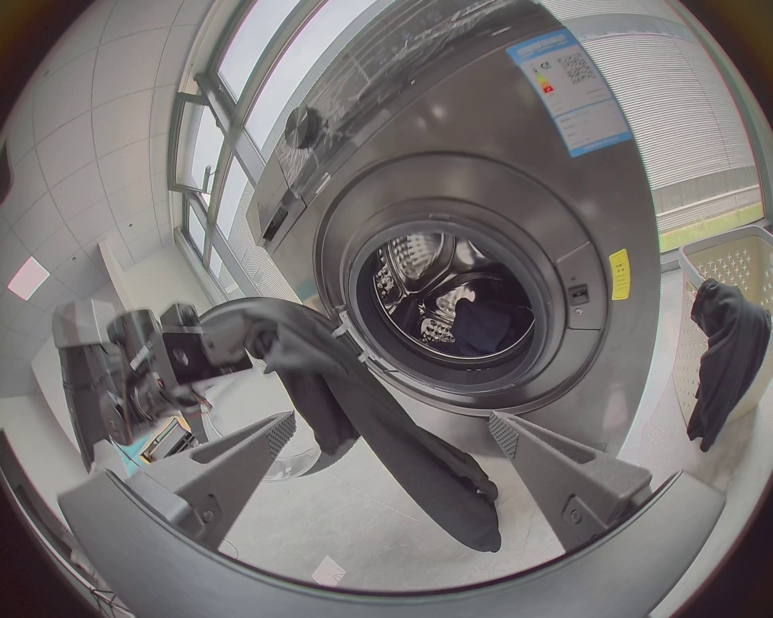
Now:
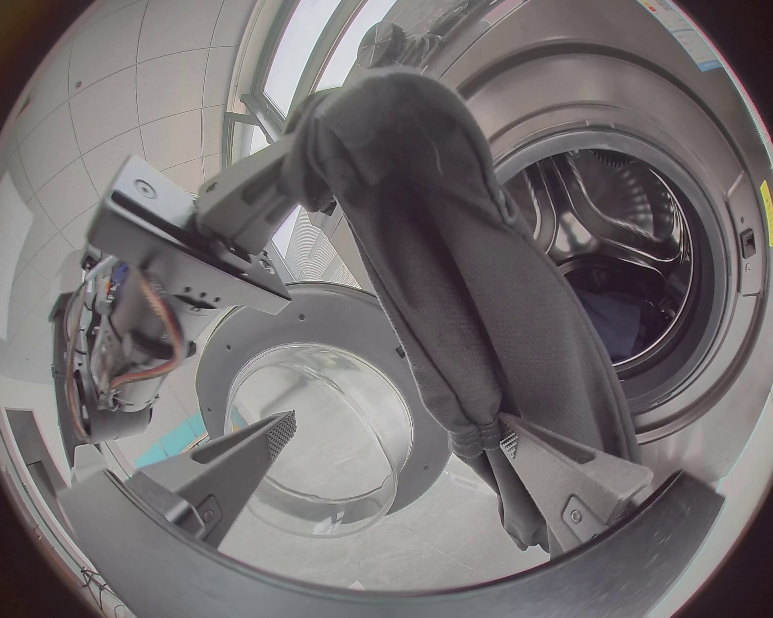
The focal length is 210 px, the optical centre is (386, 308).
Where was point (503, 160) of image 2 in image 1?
[378, 232]
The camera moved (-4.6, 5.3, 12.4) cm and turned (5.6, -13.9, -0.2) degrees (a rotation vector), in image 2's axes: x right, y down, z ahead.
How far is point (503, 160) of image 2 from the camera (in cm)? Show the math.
Same point in image 1: (378, 232)
Lens distortion: too large to triangulate
Depth by eye ≈ 14.0 cm
